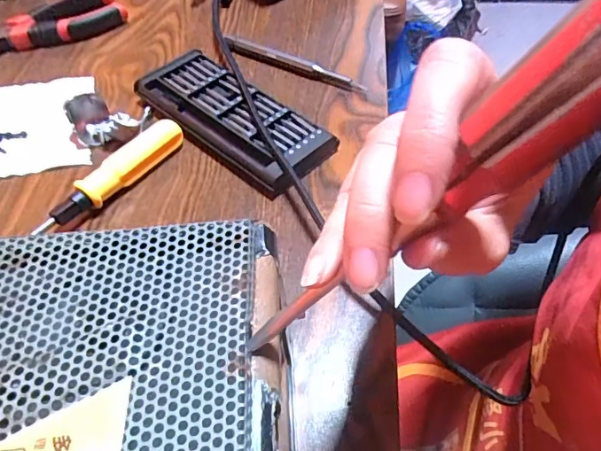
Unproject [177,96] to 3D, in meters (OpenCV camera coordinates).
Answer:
(-0.090, -0.096, 0.399)

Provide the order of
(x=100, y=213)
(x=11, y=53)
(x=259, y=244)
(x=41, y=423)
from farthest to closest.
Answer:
(x=11, y=53) → (x=100, y=213) → (x=259, y=244) → (x=41, y=423)

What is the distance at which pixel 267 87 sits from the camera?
1.376 ft

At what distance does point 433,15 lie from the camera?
150.3cm

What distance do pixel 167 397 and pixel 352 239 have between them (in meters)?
0.08

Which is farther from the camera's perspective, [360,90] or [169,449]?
[360,90]

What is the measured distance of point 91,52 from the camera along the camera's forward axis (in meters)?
0.47

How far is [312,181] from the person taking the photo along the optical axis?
1.146 feet

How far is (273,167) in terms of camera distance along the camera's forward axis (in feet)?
1.12

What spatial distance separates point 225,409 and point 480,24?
1741 millimetres

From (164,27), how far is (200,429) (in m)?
0.42

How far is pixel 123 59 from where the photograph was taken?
0.45 metres

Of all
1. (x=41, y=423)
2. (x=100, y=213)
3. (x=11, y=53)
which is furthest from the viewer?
(x=11, y=53)

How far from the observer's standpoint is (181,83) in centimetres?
40.7

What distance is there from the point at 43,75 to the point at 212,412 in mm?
380

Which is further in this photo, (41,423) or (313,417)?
(313,417)

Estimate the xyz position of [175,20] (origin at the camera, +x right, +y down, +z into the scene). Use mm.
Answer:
(-111, -187, 493)

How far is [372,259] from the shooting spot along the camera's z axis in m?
0.13

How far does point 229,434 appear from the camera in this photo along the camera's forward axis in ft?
0.50

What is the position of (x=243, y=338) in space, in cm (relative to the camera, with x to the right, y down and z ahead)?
(-1.9, 4.0, 17.2)

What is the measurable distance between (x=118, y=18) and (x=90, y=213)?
23.1 centimetres

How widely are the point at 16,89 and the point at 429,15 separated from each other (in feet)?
4.36

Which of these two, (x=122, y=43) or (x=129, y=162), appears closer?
(x=129, y=162)
